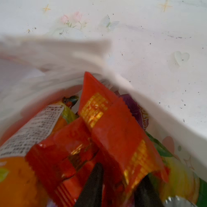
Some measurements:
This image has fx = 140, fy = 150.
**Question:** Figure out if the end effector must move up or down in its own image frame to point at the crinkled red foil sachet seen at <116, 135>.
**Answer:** up

